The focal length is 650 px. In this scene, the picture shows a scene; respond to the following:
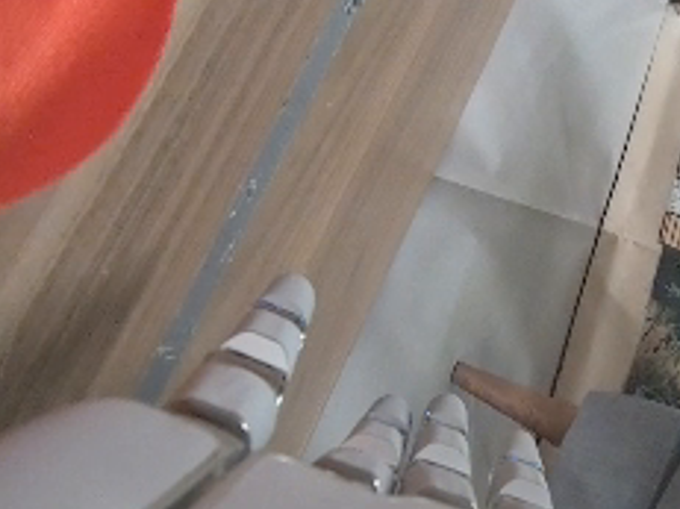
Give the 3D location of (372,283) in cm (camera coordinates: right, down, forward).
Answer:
(2.6, 2.0, 48.9)

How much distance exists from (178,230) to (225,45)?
0.184 ft

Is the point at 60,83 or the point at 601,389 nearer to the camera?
the point at 60,83

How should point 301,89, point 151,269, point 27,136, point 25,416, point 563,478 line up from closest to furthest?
1. point 27,136
2. point 25,416
3. point 151,269
4. point 301,89
5. point 563,478

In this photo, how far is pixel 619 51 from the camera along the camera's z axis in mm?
548

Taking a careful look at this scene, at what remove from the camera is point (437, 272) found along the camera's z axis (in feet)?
1.705

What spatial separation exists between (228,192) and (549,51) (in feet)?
1.254

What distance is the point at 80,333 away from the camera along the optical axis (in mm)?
218

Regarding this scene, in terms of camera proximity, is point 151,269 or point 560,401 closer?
point 151,269

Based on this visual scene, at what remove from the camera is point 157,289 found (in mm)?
244

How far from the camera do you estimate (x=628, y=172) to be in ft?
1.636

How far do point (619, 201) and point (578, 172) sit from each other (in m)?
0.040

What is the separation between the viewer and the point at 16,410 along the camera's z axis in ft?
0.675

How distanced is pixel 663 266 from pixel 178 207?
1.213 ft

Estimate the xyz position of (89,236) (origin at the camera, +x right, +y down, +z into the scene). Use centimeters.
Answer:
(-6.1, -0.2, 20.6)

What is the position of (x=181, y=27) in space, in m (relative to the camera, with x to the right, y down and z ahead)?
(-0.037, -0.054, 0.207)

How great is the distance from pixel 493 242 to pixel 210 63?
0.331 meters

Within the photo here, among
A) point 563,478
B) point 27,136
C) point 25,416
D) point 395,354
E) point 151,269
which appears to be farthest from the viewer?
point 395,354

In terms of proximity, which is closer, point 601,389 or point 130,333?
point 130,333

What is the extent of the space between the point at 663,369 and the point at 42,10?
0.421 m

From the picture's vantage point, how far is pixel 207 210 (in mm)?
253

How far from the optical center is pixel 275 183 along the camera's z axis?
0.291 metres

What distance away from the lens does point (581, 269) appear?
19.02 inches
